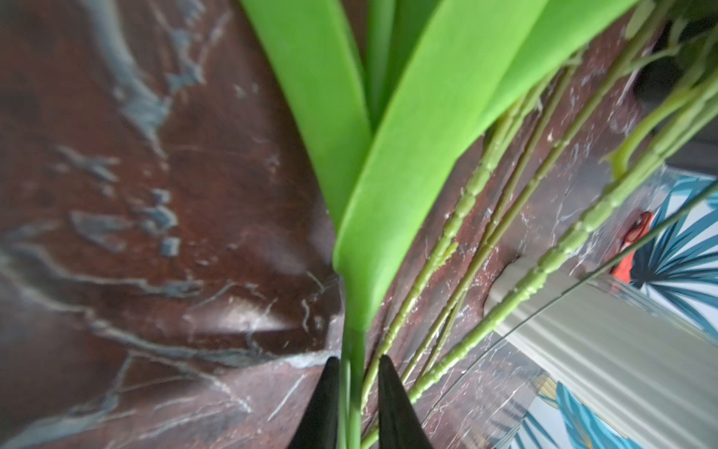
1. If you measured straight from the point at (441, 304) to the point at (309, 205) with a ruler, what would you get? Report lengths in cm. Answer in JSON.
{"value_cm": 10.8}
2. depth of the point at (586, 168)
Report lengths in cm. Answer in JSON.
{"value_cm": 19.5}
3. How much distance separates the camera from the point at (441, 304)? Report lengths in cm. Answer in JSON.
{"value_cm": 14.6}
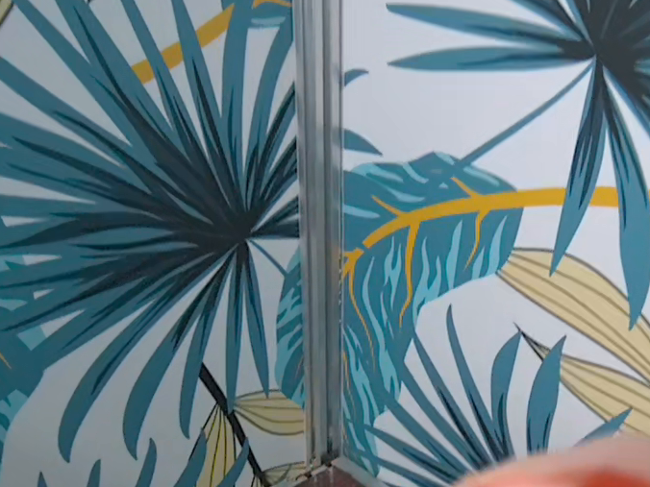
4. If you measured straight from the point at (113, 280) to the point at (58, 152) with a ruler, what would you get? Report lengths in cm. Answer in JSON.
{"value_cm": 10.9}
5. depth of the point at (488, 204)
Report lengths in cm. Answer in JSON.
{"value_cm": 58.0}
6. How much distance separates the camera from the point at (48, 66)? Report lengths in cm. Answer in JSON.
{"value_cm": 58.7}
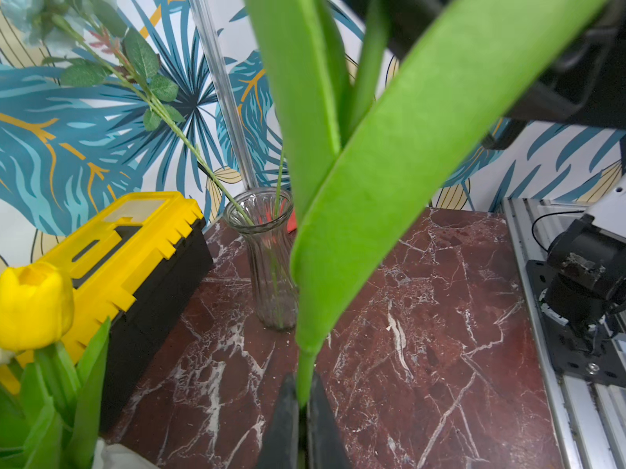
7. If you measured straight from the point at (234, 189) to the point at (35, 110) with a ruler, what would you get? Report lengths in cm. Answer in JSON.
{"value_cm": 50.5}
8. depth of the point at (36, 310)
Report lengths in cm. Answer in JSON.
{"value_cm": 12.7}
9. How much distance separates the camera from the point at (248, 395)? Report lengths in cm. Answer in JSON.
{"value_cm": 38.4}
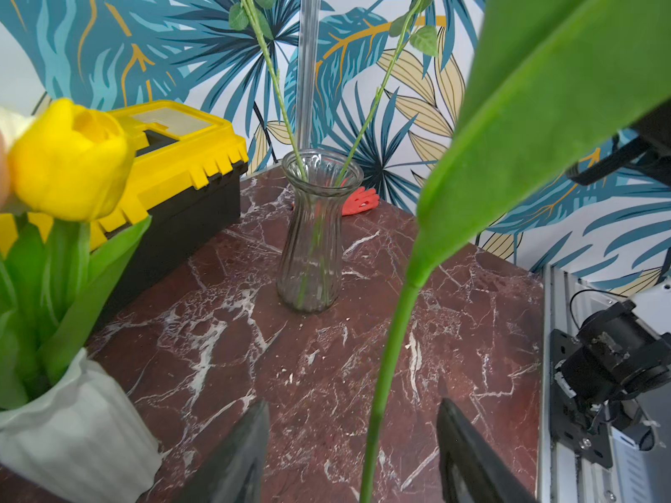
10. If you measured straight from the point at (462, 68) to the point at (349, 98) with a ruler, what would you get? Report lengths in cm. Answer in JSON.
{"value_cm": 28.7}
11. depth of the point at (377, 191)
Report lengths in cm. Answer in JSON.
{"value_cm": 83.0}
12. How much distance separates the camera from the point at (373, 287)? Report lengths in cm. Answer in JSON.
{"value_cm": 51.5}
